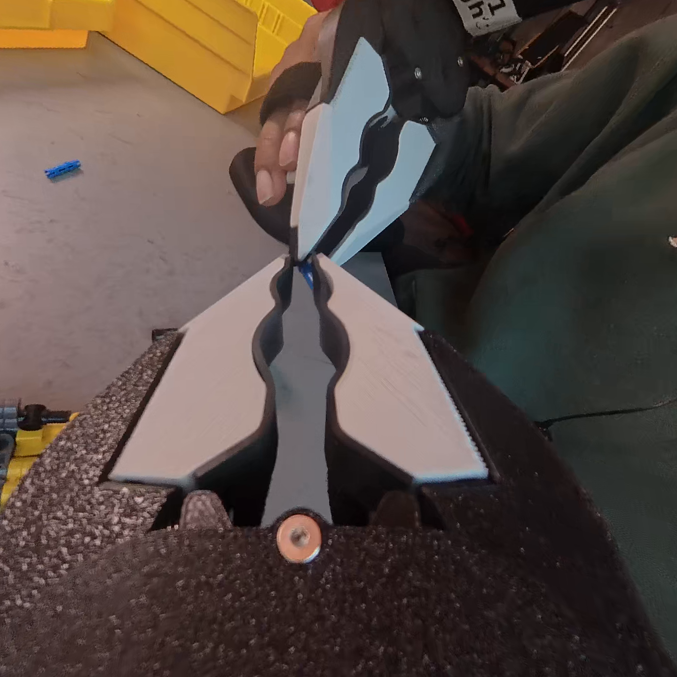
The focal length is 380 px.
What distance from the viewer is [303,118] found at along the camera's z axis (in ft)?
0.526

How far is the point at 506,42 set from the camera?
3.735 metres

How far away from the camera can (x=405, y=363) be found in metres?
0.090

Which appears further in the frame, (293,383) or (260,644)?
(293,383)

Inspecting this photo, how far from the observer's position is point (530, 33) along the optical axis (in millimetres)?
3672

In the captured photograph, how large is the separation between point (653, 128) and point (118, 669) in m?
0.361

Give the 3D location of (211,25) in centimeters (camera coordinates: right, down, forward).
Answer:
(-11.8, -28.8, 31.0)

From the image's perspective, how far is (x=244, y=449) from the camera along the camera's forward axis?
0.069m

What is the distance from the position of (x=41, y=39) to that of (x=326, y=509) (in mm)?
413

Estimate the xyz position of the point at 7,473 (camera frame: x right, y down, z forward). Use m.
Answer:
(-0.118, 0.047, 0.130)

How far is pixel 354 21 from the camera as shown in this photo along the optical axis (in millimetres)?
147

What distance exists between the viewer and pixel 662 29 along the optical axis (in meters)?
0.268

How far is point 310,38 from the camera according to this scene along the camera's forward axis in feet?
0.601

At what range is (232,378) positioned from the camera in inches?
3.24

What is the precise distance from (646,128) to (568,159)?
0.054 meters

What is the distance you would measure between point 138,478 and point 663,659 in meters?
0.074

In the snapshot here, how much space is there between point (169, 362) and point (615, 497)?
211 mm

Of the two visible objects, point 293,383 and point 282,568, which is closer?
point 282,568

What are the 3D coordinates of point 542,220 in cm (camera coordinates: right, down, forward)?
(14.1, -8.5, 27.2)

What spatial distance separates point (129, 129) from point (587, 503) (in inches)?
14.18
